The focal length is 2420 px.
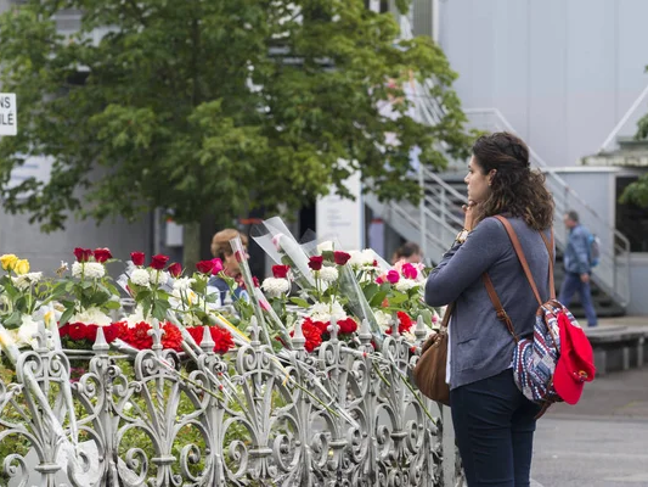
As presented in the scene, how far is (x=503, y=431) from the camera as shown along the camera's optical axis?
7801 millimetres

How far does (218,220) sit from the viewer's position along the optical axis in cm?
3666

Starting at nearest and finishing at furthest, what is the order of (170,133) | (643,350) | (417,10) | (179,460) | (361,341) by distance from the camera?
(179,460) < (361,341) < (643,350) < (170,133) < (417,10)

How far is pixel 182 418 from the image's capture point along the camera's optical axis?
8.28 metres

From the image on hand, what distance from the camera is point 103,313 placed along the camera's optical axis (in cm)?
941

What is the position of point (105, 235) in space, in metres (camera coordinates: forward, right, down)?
(52.34, -4.73, -0.17)

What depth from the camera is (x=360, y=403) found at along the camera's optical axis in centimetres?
991

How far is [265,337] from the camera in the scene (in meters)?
9.54

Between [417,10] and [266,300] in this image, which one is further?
[417,10]

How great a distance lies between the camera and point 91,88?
37009 millimetres

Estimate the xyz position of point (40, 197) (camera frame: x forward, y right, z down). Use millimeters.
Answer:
(38575, -4514, -726)

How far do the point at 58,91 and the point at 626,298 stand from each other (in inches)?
549

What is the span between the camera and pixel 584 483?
14.3 metres

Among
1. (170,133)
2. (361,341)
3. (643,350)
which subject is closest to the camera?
(361,341)

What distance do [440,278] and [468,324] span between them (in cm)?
18

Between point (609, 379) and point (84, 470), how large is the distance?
18837mm

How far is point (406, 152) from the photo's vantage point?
129 ft

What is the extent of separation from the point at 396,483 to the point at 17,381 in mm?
3240

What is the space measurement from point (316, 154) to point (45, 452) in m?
28.4

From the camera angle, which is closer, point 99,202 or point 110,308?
point 110,308

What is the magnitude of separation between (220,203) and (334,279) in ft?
82.1

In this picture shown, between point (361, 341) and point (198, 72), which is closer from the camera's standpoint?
point (361, 341)

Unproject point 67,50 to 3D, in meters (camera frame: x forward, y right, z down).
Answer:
(36.86, -3.91, -2.93)
